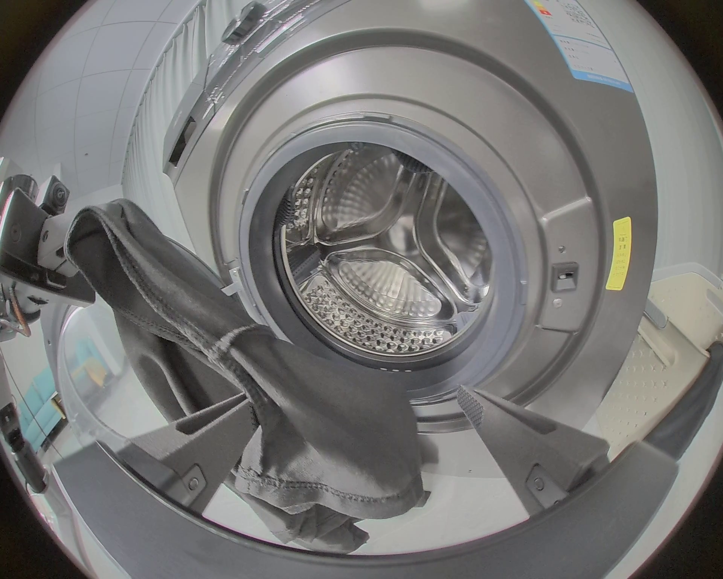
The depth of the drum near (x=377, y=272) is 20in.
The distance between the lens and the surface at (x=200, y=216) is 10in.
Taking depth into account, the surface at (x=465, y=364) and the drum near (x=377, y=272) are 14in apart.
The image puts the surface at (x=439, y=452) at a depth of 10in.
The z-distance from the camera to the surface at (x=267, y=236) is 10in.
The surface at (x=361, y=143) has a depth from the camera of 5in.
From the camera's viewpoint, the farther of the surface at (x=465, y=364) and the surface at (x=448, y=269) is the surface at (x=448, y=269).
